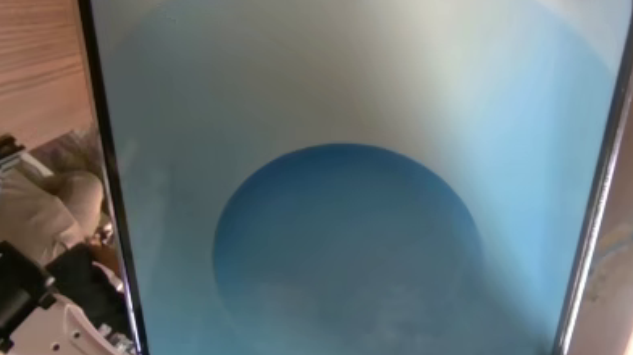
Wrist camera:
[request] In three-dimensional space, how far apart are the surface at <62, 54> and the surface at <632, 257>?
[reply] 2.333 m
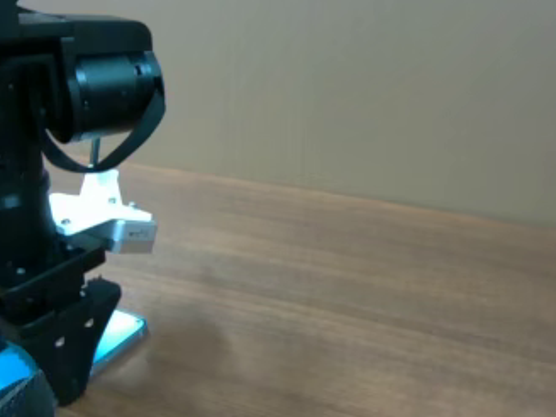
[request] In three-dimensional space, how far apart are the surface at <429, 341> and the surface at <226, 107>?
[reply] 0.387 m
